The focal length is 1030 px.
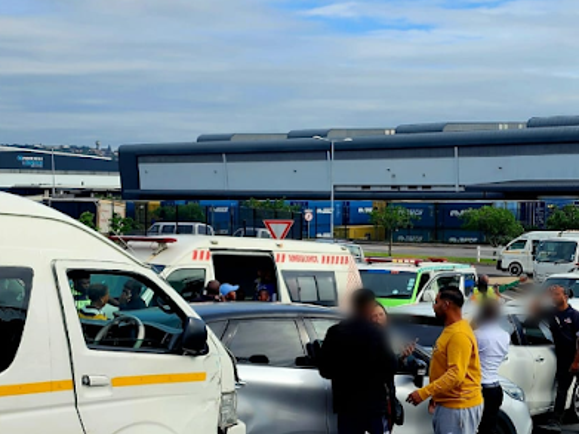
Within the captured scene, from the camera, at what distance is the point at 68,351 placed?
19.5 ft

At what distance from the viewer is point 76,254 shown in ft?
20.5

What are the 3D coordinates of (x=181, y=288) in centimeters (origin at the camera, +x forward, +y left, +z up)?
(1497, 159, -104)

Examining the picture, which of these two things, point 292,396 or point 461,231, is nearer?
point 292,396

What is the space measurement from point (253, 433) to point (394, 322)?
3.41 m

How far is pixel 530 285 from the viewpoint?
1486 centimetres

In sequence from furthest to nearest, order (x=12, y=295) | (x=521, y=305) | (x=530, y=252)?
1. (x=530, y=252)
2. (x=521, y=305)
3. (x=12, y=295)

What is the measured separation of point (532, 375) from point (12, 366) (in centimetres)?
778

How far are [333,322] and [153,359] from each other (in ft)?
9.50

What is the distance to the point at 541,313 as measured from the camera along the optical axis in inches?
496

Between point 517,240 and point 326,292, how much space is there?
27385 millimetres

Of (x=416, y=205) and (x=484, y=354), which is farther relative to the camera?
(x=416, y=205)

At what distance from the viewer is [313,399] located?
27.8 feet

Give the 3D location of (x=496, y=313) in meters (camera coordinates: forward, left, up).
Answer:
(9.33, -1.89, -0.88)

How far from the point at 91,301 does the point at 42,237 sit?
21.0 inches

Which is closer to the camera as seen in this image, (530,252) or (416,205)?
(530,252)

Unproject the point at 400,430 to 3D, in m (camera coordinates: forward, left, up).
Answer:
(8.74, -0.96, -1.83)

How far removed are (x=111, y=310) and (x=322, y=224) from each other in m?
72.2

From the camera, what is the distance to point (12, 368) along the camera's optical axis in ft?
18.5

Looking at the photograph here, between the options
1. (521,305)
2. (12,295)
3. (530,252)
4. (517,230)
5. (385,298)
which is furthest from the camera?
(517,230)

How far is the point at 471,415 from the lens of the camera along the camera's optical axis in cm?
759

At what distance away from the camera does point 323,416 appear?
8.49m

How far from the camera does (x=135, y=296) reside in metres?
6.70
